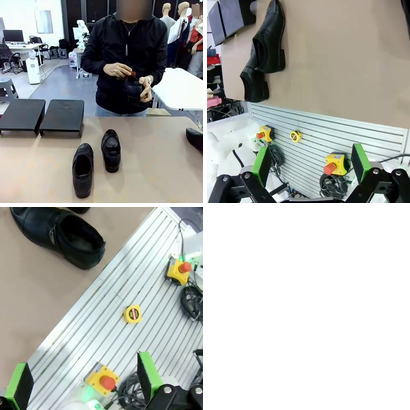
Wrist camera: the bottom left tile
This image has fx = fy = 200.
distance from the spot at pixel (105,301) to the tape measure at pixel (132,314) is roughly 0.10 metres
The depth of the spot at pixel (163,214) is 0.79 metres.
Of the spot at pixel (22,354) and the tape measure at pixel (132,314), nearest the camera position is the spot at pixel (22,354).
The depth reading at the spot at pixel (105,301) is 0.64 metres.
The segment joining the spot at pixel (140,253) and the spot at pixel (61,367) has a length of 0.49 metres.
